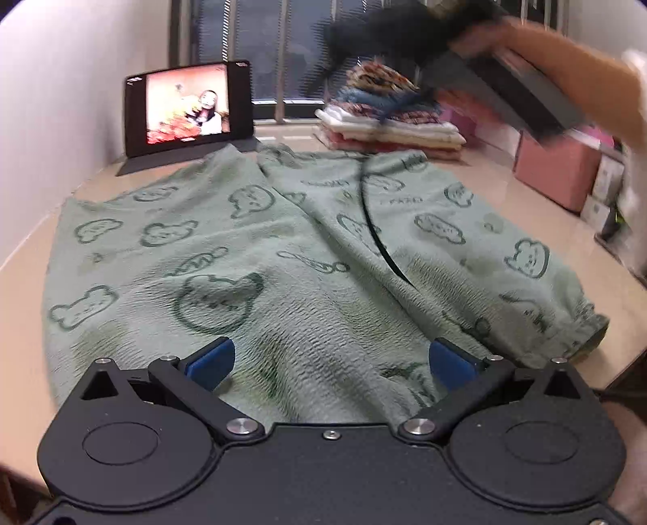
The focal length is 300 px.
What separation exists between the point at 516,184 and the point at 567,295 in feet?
1.313

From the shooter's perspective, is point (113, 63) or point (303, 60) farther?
point (303, 60)

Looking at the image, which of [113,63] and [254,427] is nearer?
[254,427]

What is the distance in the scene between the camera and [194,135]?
544mm

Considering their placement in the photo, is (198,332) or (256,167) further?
(256,167)

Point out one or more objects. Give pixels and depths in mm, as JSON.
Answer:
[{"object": "tablet", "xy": [187, 107], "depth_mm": 521}]

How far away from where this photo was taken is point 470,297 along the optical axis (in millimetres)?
191

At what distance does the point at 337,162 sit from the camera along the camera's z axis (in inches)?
18.27

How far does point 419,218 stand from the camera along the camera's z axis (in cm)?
30.5

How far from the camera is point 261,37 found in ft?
2.017

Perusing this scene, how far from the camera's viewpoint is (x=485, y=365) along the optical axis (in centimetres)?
9.0

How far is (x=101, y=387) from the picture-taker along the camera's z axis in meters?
0.070

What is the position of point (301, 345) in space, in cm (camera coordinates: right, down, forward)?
(-1.5, 3.8, 14.4)

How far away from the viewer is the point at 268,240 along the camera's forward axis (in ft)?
0.827

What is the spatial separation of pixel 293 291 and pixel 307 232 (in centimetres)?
10.2

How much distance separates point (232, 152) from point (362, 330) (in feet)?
1.040

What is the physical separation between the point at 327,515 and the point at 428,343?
142mm

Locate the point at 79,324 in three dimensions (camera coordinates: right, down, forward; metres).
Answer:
(-0.168, 0.038, 0.146)
